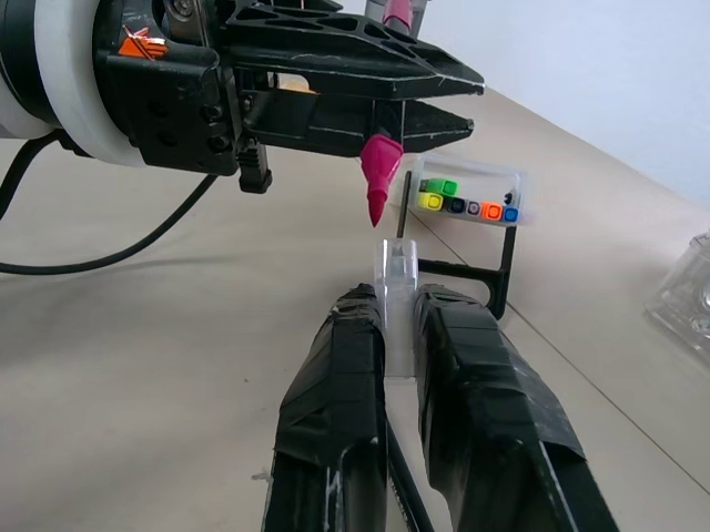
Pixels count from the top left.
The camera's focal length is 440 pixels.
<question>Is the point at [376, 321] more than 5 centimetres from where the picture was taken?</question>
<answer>yes</answer>
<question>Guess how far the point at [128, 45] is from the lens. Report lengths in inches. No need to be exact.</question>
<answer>4 inches</answer>
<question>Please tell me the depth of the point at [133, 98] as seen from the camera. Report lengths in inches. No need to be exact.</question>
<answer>5 inches</answer>
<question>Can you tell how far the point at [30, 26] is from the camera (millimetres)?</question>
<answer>108 millimetres</answer>
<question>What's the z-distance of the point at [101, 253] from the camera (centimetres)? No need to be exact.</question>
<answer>28 centimetres</answer>
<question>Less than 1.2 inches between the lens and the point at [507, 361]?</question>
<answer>no</answer>
